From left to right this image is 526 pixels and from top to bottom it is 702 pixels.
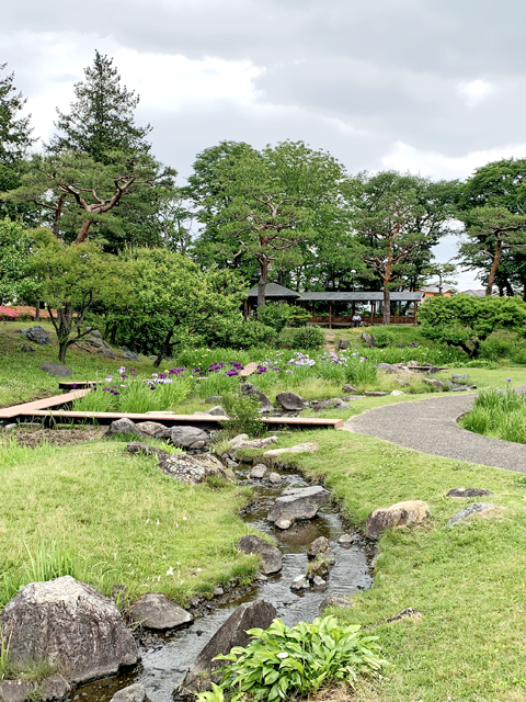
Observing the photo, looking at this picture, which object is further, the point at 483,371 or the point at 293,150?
the point at 293,150

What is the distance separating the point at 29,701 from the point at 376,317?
1411 inches

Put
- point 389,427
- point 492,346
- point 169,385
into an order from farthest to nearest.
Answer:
point 492,346 → point 169,385 → point 389,427

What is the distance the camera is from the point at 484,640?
320 centimetres

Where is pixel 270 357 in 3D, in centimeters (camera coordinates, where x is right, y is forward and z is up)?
(24, 1845, -20)

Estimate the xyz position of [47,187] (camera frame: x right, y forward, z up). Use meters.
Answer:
(-7.29, 18.83, 5.54)

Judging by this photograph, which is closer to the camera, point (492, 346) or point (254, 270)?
point (492, 346)

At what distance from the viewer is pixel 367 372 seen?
50.8ft

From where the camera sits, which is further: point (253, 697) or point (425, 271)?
point (425, 271)

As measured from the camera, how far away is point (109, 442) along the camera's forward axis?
26.2ft

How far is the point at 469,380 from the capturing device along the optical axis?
54.3ft

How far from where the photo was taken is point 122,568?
4602 mm

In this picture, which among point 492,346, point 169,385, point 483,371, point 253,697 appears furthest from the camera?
point 492,346

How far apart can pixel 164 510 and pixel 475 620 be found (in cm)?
335

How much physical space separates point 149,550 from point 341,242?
3306cm

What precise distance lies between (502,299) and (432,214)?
1872 centimetres

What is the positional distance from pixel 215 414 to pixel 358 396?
15.2ft

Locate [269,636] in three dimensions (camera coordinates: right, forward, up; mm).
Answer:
(33, 3064, -1572)

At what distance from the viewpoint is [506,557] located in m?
4.17

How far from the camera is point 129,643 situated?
377 cm

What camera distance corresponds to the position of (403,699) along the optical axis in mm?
2766

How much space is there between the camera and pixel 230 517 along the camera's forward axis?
6.02 m

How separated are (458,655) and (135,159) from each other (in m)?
19.1
